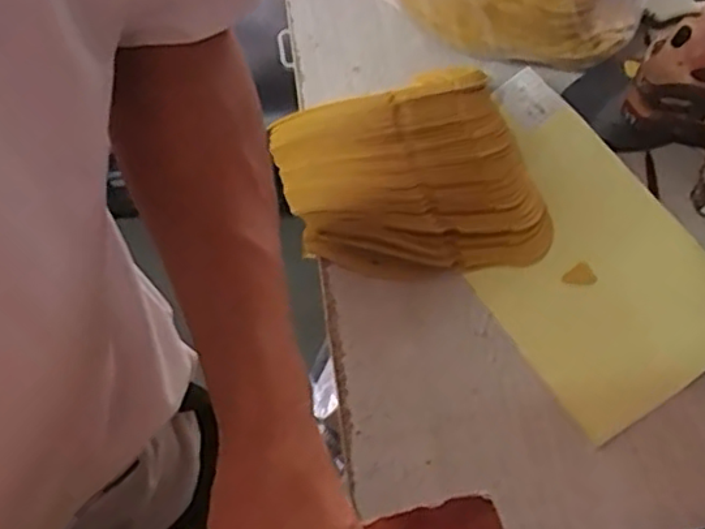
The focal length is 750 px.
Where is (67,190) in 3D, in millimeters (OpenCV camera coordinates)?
(-123, -32, 326)

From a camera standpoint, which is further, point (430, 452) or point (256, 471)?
point (430, 452)

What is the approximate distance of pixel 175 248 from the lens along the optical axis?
0.393 m

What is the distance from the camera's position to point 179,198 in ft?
1.268

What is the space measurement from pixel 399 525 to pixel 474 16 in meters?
0.557

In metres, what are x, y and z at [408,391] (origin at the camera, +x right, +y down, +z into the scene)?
(0.049, 0.110, 0.655)

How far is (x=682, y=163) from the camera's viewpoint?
78.2 cm

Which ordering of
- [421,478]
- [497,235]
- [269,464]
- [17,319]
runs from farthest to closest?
[497,235] → [421,478] → [269,464] → [17,319]

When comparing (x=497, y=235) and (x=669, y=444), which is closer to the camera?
(x=669, y=444)

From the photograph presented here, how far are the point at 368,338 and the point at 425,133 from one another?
202 millimetres

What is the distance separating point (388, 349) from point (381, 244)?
3.96 inches

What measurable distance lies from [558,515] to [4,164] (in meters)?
0.488

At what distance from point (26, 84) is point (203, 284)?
141 millimetres

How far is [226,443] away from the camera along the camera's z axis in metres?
0.368

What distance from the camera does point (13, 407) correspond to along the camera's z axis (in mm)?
341

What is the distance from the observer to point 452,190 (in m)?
0.688

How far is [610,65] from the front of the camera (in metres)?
0.813

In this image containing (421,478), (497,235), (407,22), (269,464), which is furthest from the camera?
(407,22)

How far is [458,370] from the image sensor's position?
2.170 feet

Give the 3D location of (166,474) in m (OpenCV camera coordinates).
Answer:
(-0.132, 0.149, 0.542)

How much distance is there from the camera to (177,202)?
387mm

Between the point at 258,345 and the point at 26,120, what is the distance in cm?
14.9

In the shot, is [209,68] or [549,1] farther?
[549,1]
